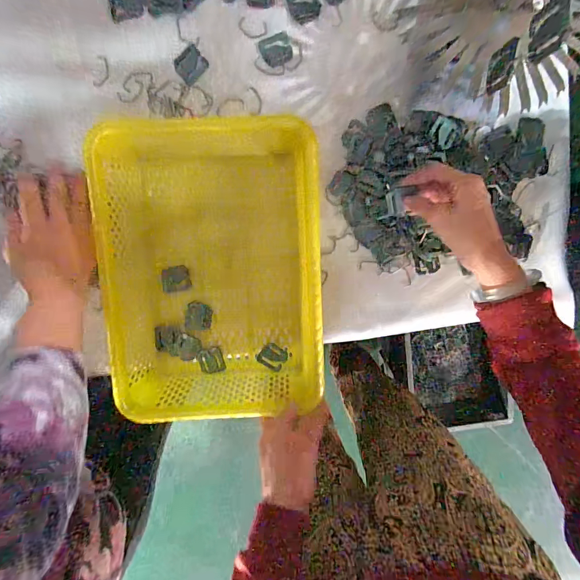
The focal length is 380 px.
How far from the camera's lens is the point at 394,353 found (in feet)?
3.28

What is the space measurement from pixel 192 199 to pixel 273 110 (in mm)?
158

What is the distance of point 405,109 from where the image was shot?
48.0 centimetres

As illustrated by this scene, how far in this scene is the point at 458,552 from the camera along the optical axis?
43.8cm

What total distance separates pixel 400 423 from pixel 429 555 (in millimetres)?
278

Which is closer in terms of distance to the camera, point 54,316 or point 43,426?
point 43,426

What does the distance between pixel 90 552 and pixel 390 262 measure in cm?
48.4

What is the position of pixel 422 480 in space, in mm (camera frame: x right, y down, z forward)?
(196, 280, 552)

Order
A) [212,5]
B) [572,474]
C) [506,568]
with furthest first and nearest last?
1. [212,5]
2. [506,568]
3. [572,474]

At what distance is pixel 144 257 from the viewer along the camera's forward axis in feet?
1.61

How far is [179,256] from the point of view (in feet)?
1.69

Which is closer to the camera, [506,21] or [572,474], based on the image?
[572,474]

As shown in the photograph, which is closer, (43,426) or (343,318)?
(43,426)

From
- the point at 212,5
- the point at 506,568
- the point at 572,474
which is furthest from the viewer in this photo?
the point at 212,5

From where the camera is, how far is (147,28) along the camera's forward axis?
1.546 ft

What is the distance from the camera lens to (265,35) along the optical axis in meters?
0.47

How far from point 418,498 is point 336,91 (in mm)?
568

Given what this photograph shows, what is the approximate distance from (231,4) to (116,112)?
0.649 ft

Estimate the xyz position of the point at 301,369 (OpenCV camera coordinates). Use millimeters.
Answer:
(17, 111, 527)

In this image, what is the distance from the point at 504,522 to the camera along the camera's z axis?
1.503 feet

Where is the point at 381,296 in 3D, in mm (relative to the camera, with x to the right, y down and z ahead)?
(133, 9, 537)

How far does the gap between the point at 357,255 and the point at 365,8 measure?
1.034 ft

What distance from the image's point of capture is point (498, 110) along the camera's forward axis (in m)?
0.48
